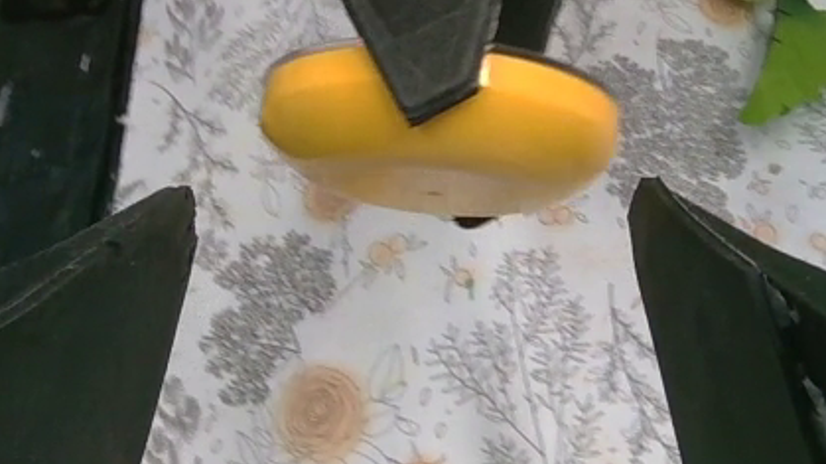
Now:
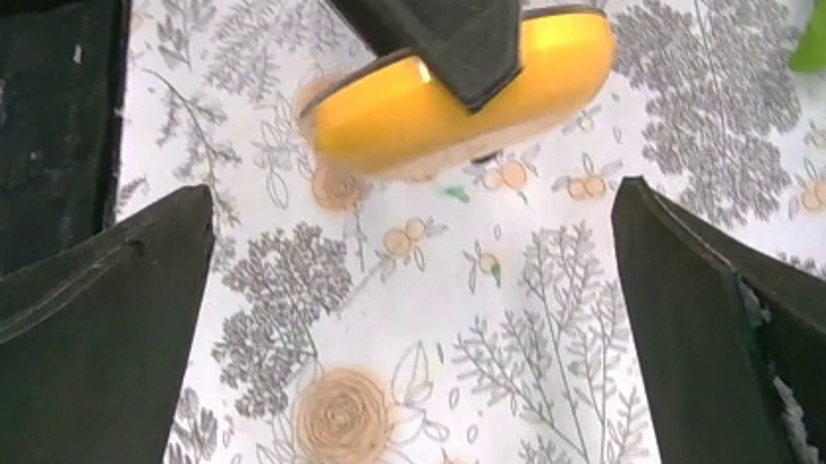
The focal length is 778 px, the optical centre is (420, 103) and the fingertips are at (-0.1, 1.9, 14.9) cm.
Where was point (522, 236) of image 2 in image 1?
[495, 255]
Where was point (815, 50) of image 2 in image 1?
[760, 105]
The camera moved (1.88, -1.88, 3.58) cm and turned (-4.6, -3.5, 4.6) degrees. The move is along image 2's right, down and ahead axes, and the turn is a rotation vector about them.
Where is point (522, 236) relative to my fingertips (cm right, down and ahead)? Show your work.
Same point in image 1: (495, 255)
Lens distortion: small
Corrected for the turn = (495, 255) rotated by (4.6, 3.5, -4.6) degrees = (552, 184)
Disparity in y = 184 − 236 = -52 px
Pixels from centre = 184 − 103 = 81 px
Depth = (focal length × move down − pixels from centre × move ahead) ÷ disparity = (778 × (-1.88) − 81 × 3.58) ÷ (-52) = (-1462.64 − 289.98) ÷ (-52) = -1752.62 ÷ (-52) = 33.7 cm
Right of the camera = (x − centre x) × depth ÷ focal length = (522 − 420) × 33.7 ÷ 778 = 4.4 cm
Down from the camera = (y − centre y) × depth ÷ focal length = (236 − 103) × 33.7 ÷ 778 = 5.8 cm
Offset = (right, down, depth) − fingertips = (4.4, 5.8, 33.7) − (-0.1, 1.9, 14.9) = (4.5, 3.9, 18.8) cm
Would the fingertips close on that exact spot? no
